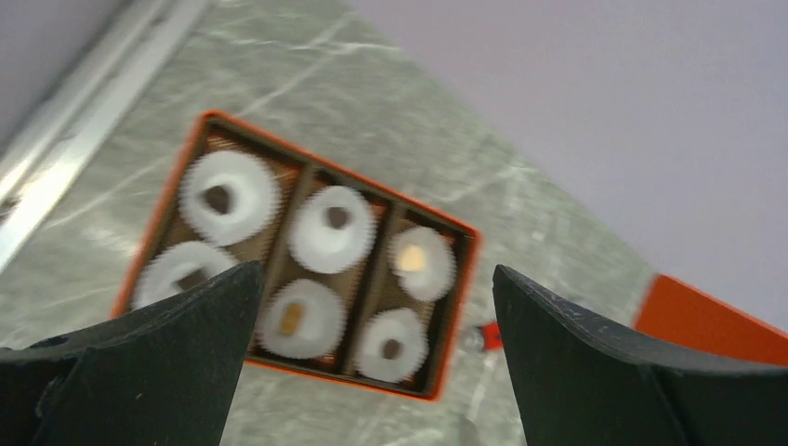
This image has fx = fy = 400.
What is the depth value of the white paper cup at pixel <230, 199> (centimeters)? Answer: 37.9
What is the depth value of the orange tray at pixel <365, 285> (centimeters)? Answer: 42.8
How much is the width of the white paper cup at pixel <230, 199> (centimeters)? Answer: 8.4
